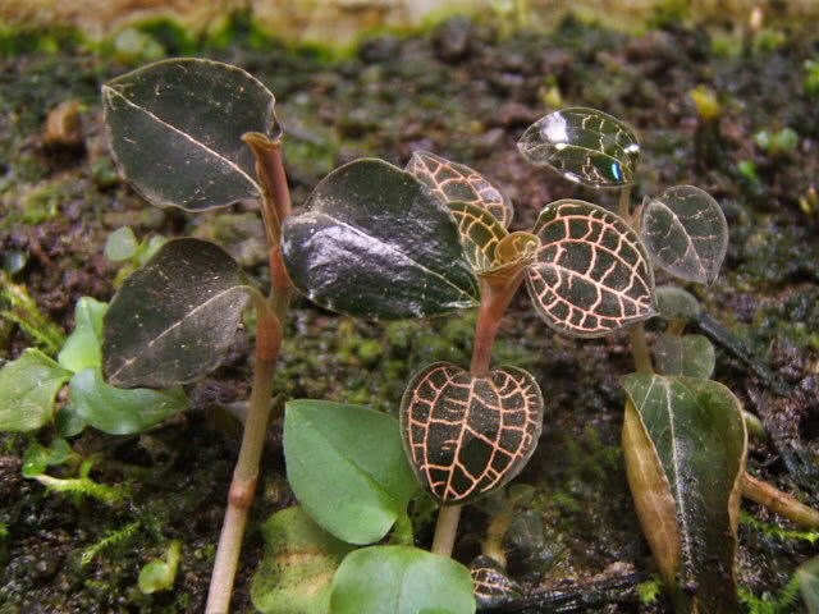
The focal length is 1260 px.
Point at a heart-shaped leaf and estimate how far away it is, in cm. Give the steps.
Location: (376, 246)
Endpoints: (289, 218), (476, 284)
Apparent size = √((476 − 289)² + (284 − 218)²) = 198 px
Physical size ≈ 4.0 cm
Depth = focal length × physical size ÷ apparent size = 1260 × 4.0 ÷ 198 = 25.5 cm
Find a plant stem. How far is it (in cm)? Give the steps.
Location: (479, 366)
Endpoints: (440, 553), (502, 276)
Apparent size = √((502 − 440)² + (553 − 276)²) = 284 px
Physical size ≈ 6.3 cm
Depth = focal length × physical size ÷ apparent size = 1260 × 6.3 ÷ 284 = 28.0 cm
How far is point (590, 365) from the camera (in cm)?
33.3
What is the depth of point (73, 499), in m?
0.295
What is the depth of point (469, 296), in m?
0.250
